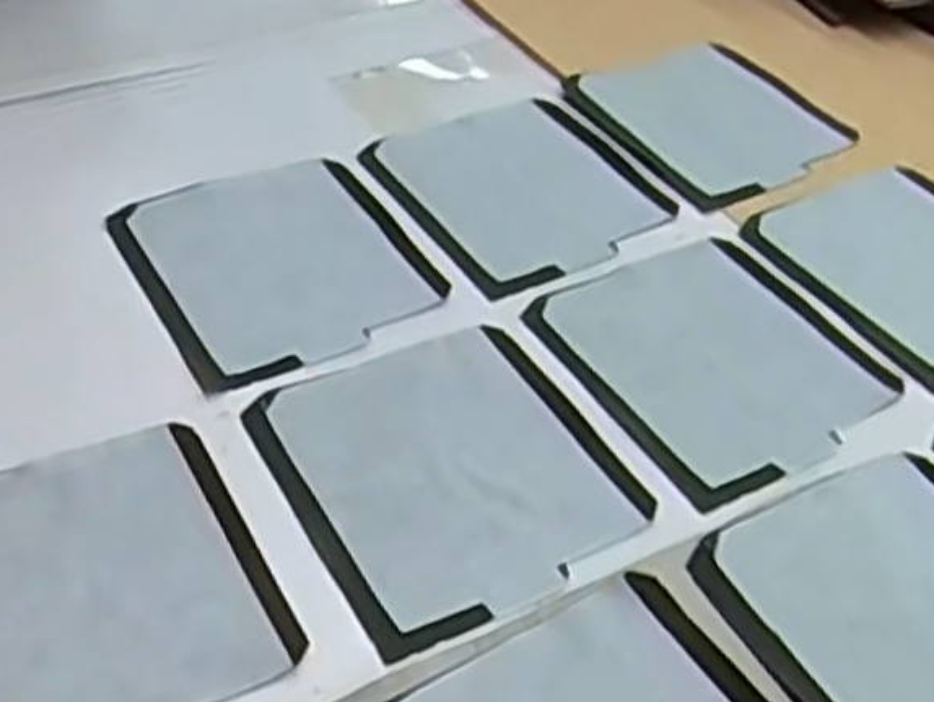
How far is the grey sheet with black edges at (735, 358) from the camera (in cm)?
52.4
